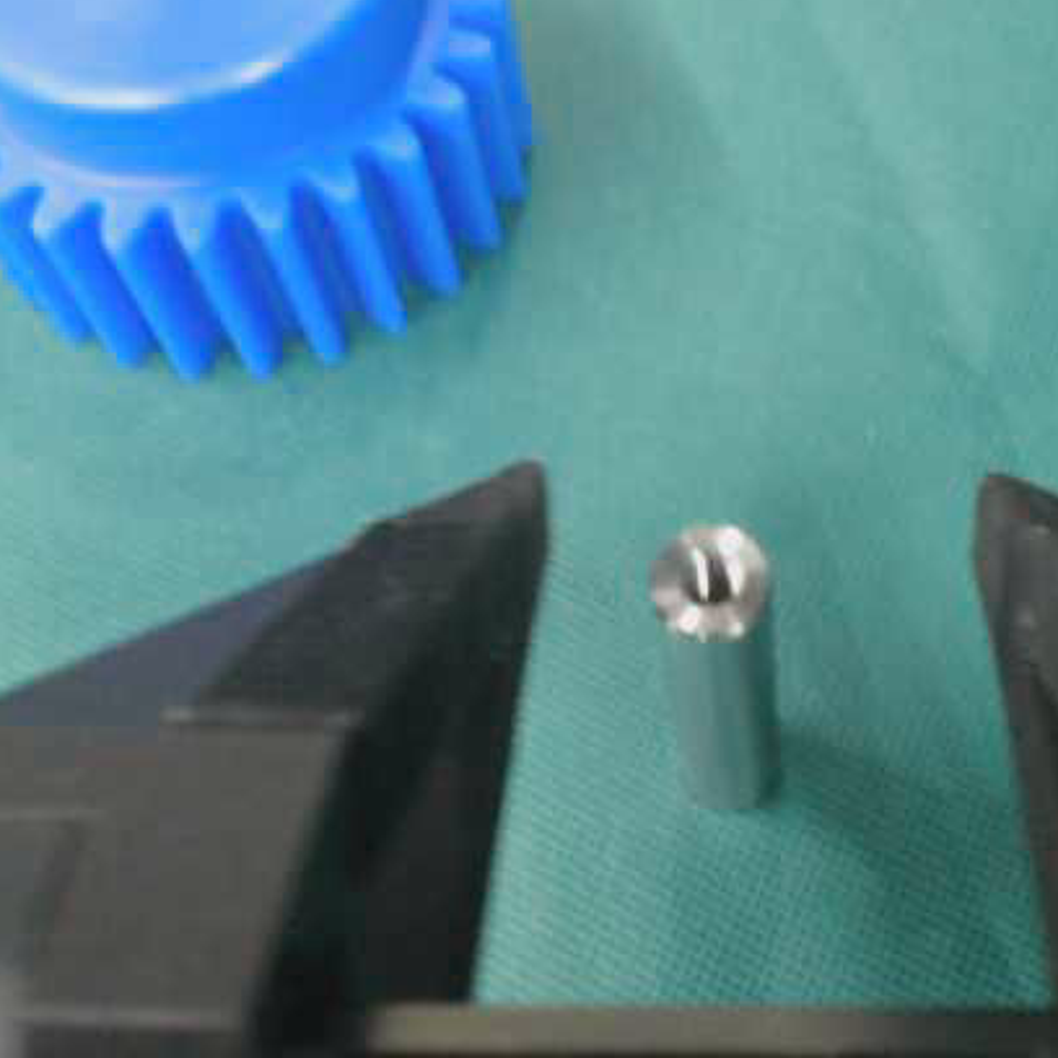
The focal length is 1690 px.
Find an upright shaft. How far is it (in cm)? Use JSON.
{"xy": [714, 665], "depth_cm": 16.5}
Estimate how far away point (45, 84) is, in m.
0.201
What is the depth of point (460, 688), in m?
0.126
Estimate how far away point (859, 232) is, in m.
0.241
